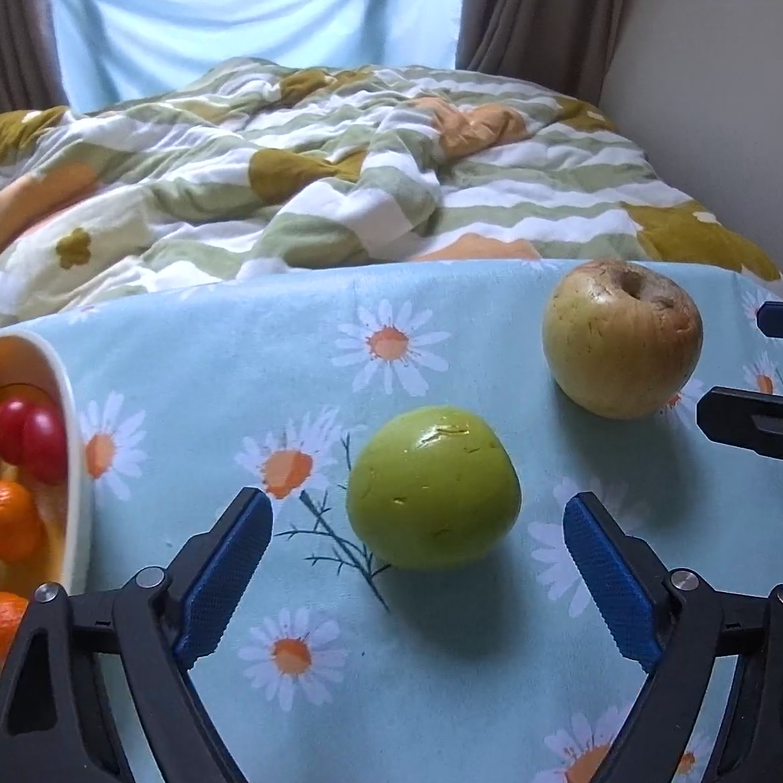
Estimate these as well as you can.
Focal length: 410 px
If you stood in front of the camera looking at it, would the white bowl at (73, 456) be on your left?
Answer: No.
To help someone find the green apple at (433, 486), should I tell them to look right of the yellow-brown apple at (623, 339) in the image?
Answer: No.
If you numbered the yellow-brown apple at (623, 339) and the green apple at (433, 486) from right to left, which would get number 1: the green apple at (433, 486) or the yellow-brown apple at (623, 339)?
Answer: The yellow-brown apple.
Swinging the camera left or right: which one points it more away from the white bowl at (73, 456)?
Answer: Right.
